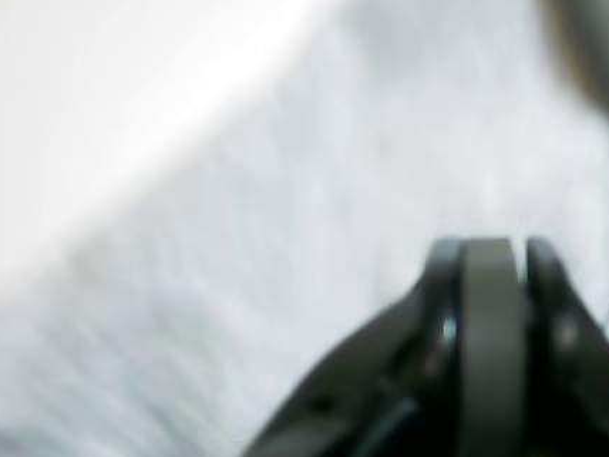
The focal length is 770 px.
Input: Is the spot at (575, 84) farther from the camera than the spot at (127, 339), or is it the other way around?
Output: The spot at (575, 84) lies farther out.
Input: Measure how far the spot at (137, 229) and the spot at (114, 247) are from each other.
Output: I get 0.5 cm.
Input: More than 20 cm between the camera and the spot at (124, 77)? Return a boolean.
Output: false
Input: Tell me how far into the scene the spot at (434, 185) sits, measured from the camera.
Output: Maybe 18.2 cm.
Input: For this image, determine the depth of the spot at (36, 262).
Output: It's 16.2 cm away.
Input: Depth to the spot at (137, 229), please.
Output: Close to 16.6 cm.
